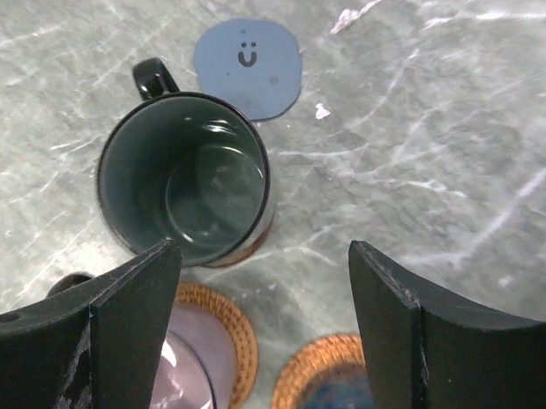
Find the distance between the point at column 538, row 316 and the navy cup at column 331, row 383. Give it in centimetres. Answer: 16 centimetres
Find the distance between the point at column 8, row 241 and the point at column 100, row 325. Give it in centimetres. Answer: 27 centimetres
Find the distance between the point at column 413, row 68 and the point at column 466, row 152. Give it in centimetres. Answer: 8 centimetres
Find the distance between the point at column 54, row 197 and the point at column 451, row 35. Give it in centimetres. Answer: 33 centimetres
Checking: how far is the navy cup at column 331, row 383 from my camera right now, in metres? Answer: 0.23 metres
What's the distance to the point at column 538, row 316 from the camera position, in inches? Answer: 10 inches
